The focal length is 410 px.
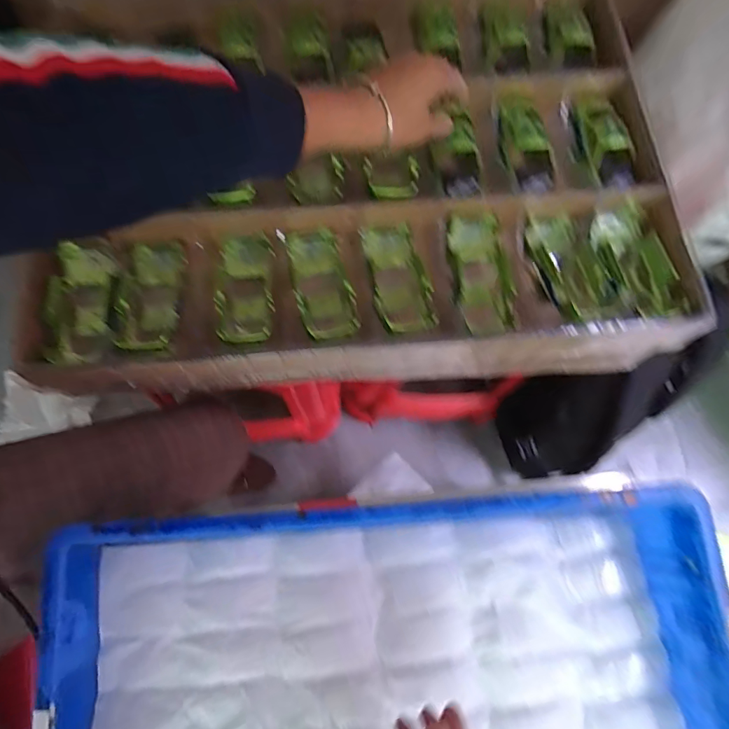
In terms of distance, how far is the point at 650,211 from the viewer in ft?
1.564

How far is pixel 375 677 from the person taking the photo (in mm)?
335

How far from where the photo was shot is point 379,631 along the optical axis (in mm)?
348

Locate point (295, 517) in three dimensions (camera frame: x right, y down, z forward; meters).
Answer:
(-0.060, 0.129, 0.326)

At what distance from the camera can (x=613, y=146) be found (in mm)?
502

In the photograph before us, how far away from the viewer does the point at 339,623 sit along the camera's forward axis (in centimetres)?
34.5

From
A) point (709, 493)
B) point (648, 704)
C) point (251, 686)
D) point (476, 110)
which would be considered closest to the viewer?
point (251, 686)

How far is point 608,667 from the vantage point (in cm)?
36.3

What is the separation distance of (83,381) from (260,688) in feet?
1.080

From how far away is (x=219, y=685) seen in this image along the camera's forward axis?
319mm

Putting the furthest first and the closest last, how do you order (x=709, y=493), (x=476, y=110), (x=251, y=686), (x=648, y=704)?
(x=709, y=493) > (x=476, y=110) > (x=648, y=704) > (x=251, y=686)

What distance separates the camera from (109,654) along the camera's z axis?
314mm

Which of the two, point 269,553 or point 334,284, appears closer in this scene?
point 269,553

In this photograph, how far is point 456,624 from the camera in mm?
360

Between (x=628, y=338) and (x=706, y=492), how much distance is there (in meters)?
0.957

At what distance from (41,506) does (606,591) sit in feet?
1.759

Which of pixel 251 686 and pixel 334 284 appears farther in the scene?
pixel 334 284

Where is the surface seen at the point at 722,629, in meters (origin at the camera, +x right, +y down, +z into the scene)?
(0.286, 0.216, 0.339)

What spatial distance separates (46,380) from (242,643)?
0.305m

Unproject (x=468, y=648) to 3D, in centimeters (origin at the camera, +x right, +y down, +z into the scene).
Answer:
(9.2, 25.7, 35.4)

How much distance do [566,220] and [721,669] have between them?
42.7cm

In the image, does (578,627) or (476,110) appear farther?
(476,110)

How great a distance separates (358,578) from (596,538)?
233 millimetres
